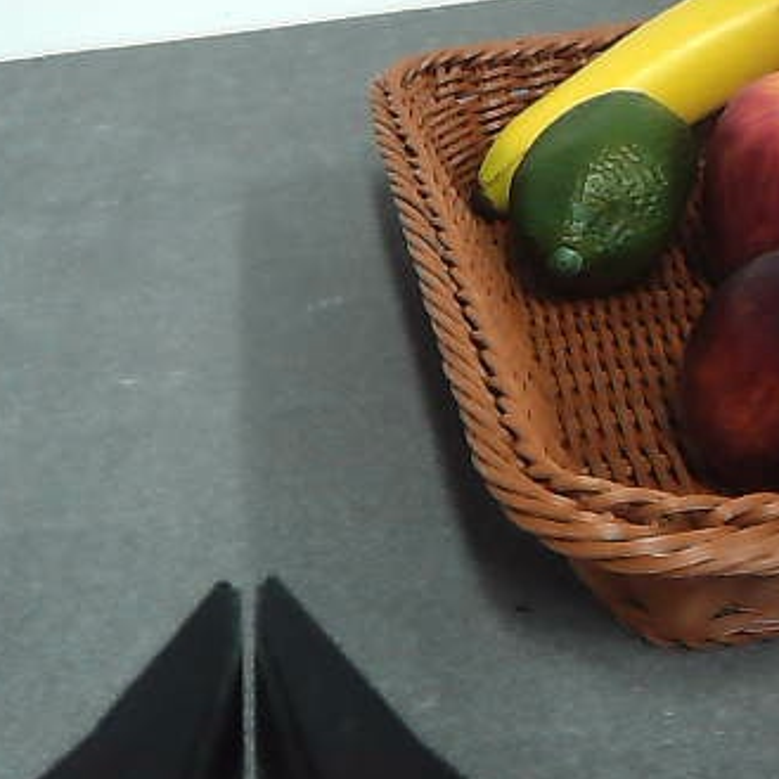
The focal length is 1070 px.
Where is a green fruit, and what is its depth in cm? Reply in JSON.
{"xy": [602, 185], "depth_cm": 33.7}
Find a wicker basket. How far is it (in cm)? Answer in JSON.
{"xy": [559, 382], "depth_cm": 32.8}
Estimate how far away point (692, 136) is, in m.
0.357
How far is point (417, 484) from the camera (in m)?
0.313
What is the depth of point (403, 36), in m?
0.667
